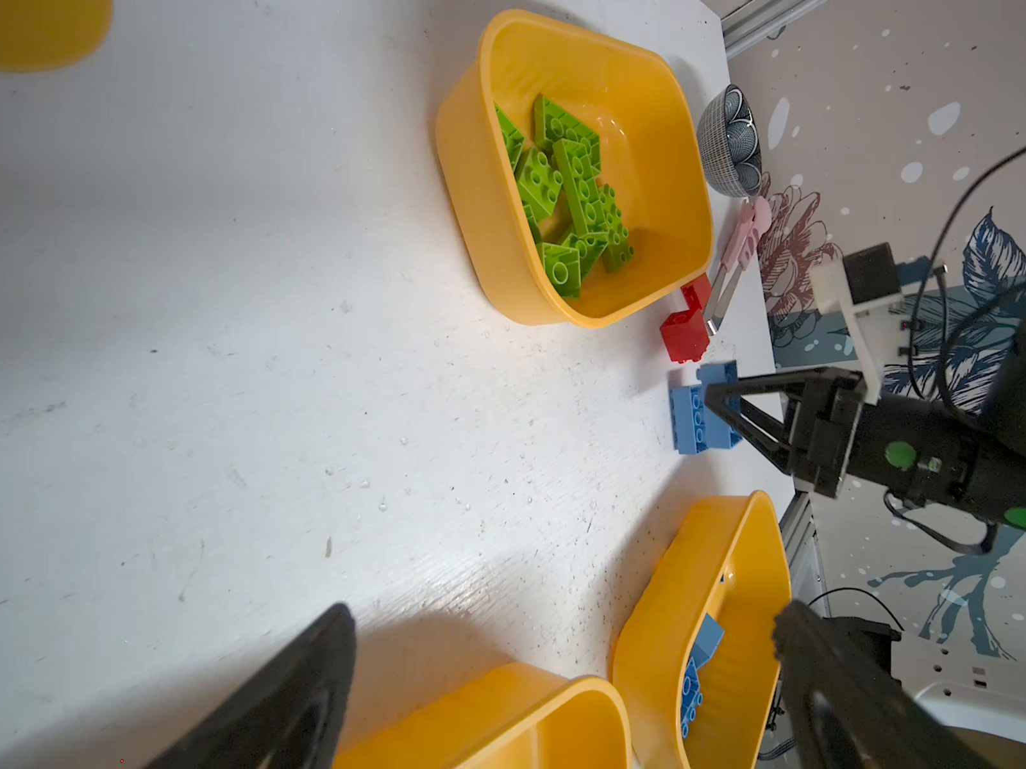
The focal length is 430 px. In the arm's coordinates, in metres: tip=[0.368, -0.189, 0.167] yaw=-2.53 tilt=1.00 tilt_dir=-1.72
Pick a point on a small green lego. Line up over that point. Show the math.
Small green lego: pixel (561, 260)
Going straight down, the gripper lands at: (313, 543)
Gap right in the image ≈ 0.122 m
Gap up in the image ≈ 0.156 m
Image right, in the arm's axes = (cos(yaw), sin(yaw)) = (cos(-2.53), sin(-2.53)) = (-0.819, -0.574)
Image up, in the arm's axes = (-sin(yaw), cos(yaw)) = (0.574, -0.819)
Move = gap right · image right + gap up · image up = 0.122 · (-0.819, -0.574) + 0.156 · (0.574, -0.819) = (-0.010, -0.198) m
Goal = tip + move = (0.368, -0.189) + (-0.010, -0.198) = (0.358, -0.387) m
Distance to move = √((-0.010)² + (-0.198)²) = 0.198 m
Lined up before moving (within 0.02 m)? 0.198 ≥ 0.02, so no
